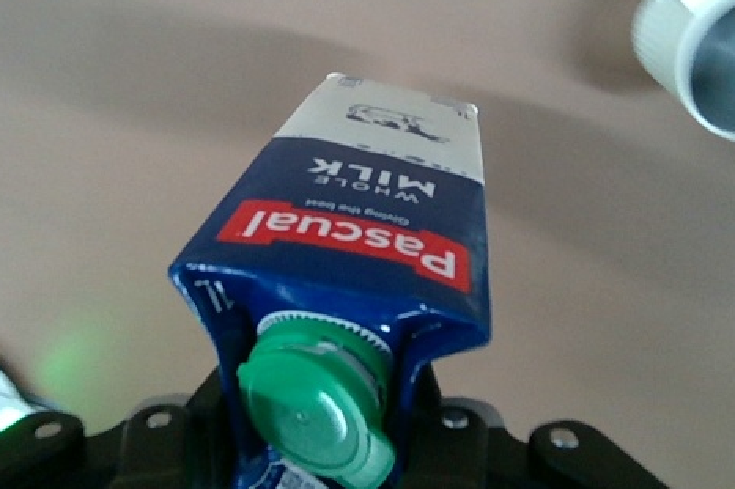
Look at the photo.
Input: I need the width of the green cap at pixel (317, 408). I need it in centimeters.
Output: Approx. 2.8 cm.
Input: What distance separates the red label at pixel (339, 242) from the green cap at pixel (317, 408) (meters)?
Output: Approx. 0.031 m.
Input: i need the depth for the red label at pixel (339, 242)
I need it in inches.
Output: Approx. 4.8 in.
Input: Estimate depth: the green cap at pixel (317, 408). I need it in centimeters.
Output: Approx. 11.1 cm.
